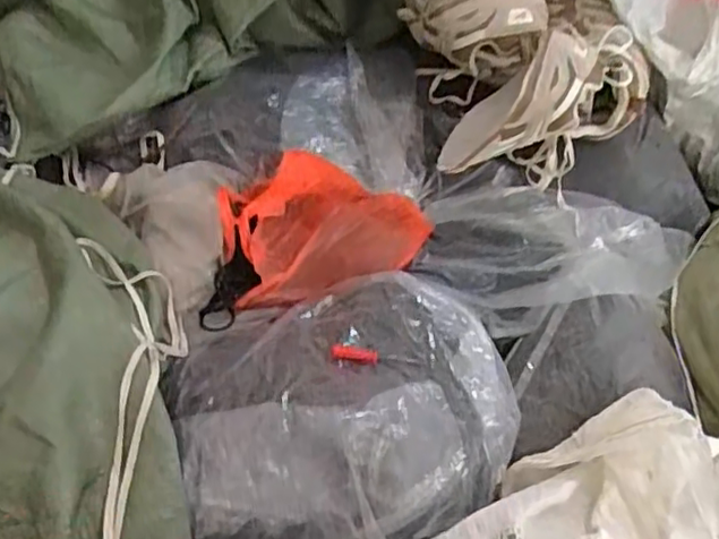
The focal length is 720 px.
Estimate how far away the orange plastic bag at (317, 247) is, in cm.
89.9
